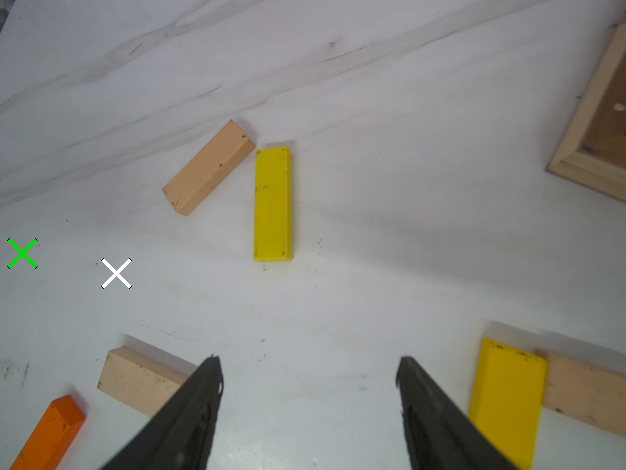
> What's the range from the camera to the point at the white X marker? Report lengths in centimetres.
That's 24.4 cm.
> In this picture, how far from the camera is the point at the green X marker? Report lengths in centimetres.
27.2 cm.
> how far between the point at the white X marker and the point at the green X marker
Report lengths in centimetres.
12.7 cm or so.
